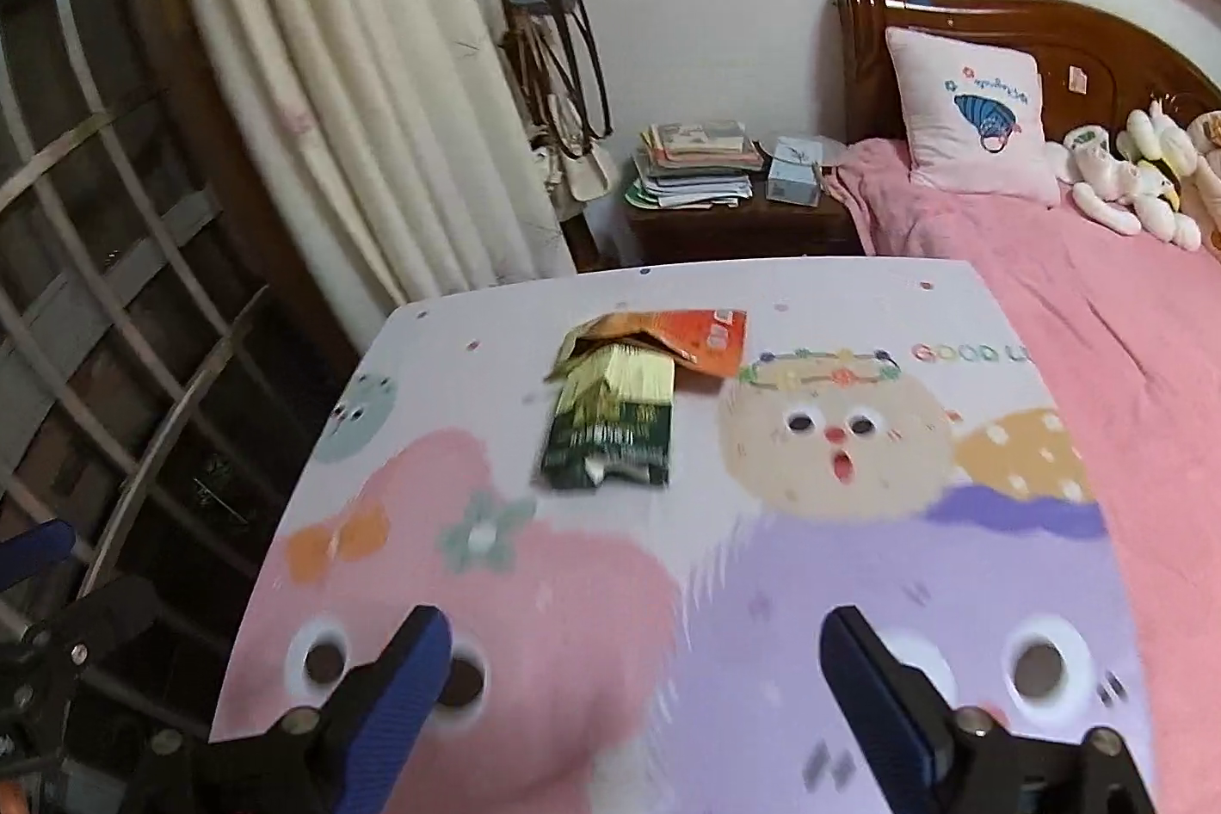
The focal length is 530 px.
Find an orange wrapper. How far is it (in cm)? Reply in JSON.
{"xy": [686, 340], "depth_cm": 37.8}
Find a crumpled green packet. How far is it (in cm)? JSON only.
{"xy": [613, 426], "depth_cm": 33.6}
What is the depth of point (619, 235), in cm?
133.7
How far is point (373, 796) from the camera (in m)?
0.07
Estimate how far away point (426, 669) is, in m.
0.10
